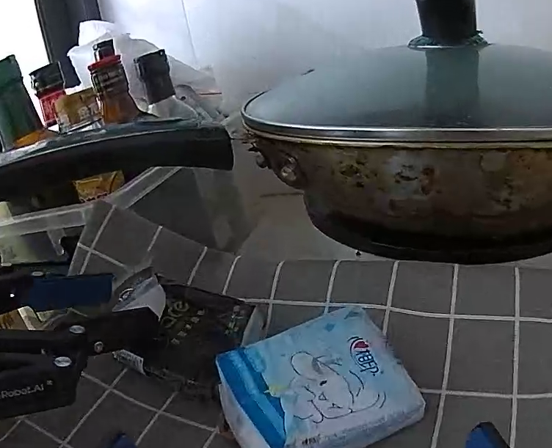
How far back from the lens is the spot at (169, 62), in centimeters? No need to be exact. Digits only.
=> 42
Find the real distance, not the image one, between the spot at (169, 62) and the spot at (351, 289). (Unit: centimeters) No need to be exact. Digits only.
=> 31
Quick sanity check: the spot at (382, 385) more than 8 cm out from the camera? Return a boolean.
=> True
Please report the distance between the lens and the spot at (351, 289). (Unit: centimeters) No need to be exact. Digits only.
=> 23
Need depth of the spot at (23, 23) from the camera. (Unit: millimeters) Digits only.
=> 542
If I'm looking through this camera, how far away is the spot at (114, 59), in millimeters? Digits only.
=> 343
